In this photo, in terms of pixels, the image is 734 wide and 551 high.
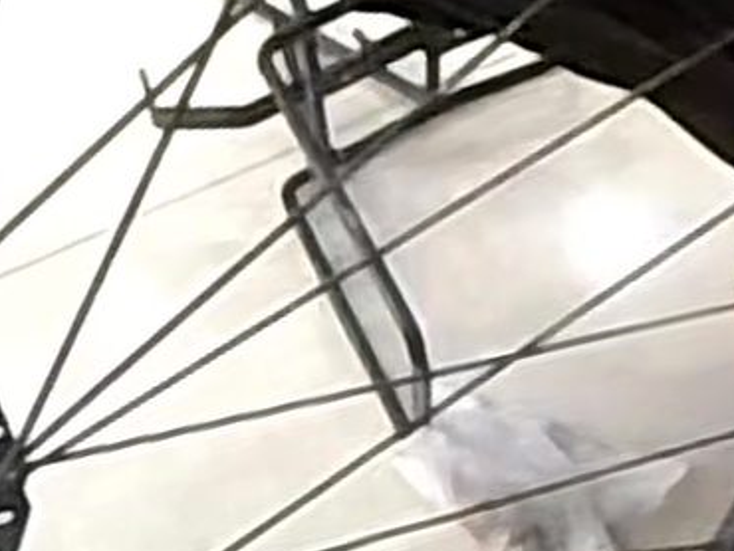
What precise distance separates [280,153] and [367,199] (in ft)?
0.168

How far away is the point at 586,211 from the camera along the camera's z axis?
0.798 meters

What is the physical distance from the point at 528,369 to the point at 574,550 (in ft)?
0.345

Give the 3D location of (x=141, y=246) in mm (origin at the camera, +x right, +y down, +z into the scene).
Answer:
(-113, -14, 802)

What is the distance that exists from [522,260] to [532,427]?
9.2 centimetres

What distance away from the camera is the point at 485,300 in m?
0.789

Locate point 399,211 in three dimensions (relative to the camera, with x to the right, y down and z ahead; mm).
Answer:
(17, -32, 806)

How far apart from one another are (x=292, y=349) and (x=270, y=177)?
0.091 m

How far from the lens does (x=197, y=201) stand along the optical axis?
813 mm

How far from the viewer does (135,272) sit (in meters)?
0.800

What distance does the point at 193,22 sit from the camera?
85.8 cm

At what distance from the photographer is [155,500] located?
2.389 ft

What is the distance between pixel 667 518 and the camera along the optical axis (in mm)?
704

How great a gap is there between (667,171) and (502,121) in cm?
8.9

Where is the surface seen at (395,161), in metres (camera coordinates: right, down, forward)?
(0.015, -0.058, 0.813)

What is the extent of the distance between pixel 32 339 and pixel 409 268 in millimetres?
190

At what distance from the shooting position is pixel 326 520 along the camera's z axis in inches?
27.53

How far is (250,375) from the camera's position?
2.623ft
